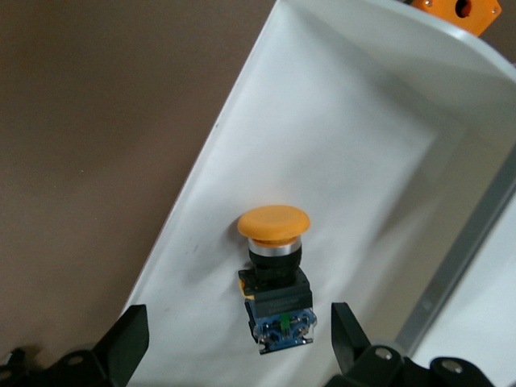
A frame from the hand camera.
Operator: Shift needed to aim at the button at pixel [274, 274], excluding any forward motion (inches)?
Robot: right by 0.7 inches / up by 0.6 inches
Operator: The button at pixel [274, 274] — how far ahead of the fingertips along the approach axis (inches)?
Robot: approx. 0.3 inches
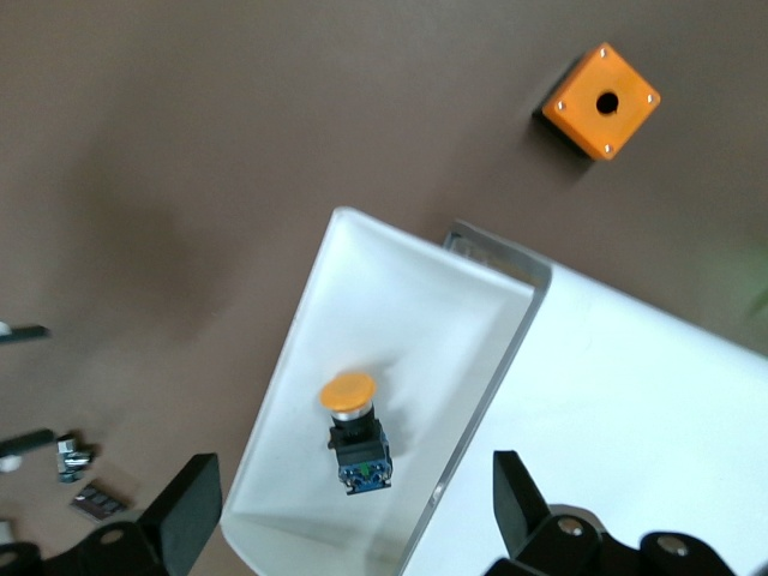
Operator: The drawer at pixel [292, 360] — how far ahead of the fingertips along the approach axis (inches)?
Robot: approx. 6.7 inches
